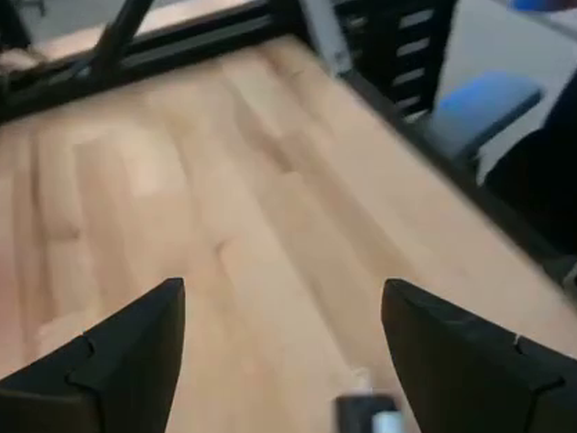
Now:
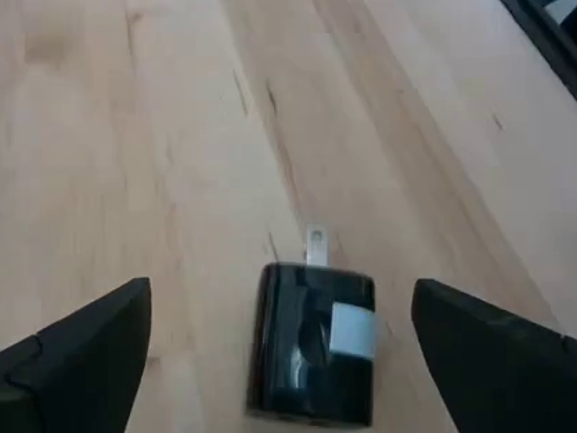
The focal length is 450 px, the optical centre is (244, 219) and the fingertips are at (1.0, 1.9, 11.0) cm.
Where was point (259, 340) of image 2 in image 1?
out of view
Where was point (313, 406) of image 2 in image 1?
out of view
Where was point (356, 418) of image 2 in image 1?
out of view
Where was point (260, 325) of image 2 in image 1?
out of view
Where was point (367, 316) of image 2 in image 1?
[395, 416]
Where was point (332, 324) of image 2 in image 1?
[376, 425]
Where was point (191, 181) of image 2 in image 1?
[275, 346]
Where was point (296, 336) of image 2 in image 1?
out of view
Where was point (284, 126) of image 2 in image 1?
[326, 303]
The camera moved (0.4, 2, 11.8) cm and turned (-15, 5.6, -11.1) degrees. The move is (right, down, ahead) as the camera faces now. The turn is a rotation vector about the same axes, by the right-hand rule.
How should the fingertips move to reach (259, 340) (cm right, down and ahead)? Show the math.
In image 1: out of view, so can't triangulate
Depth ~ 11.5 cm
Right of the camera = (x - centre x) * depth / focal length = (259 - 244) * 11.5 / 450 = 0.4 cm
Down from the camera = (y - centre y) * depth / focal length = (340 - 219) * 11.5 / 450 = 3.1 cm
Offset = (right, down, depth) - fingertips = (0.4, 3.1, 11.5) - (1.0, 1.9, 11.0) = (-0.6, 1.2, 0.5) cm
Would closing now pinch that exact spot? maybe
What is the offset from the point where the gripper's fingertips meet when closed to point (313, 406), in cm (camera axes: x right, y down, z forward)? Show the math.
In image 1: out of view, so can't triangulate
Depth ~ 10.6 cm
Right of the camera = (x - centre x) * depth / focal length = (313 - 244) * 10.6 / 450 = 1.6 cm
Down from the camera = (y - centre y) * depth / focal length = (406 - 219) * 10.6 / 450 = 4.4 cm
Offset = (right, down, depth) - fingertips = (1.6, 4.4, 10.6) - (1.0, 1.9, 11.0) = (0.6, 2.5, -0.4) cm
Would closing now pinch that exact spot? no
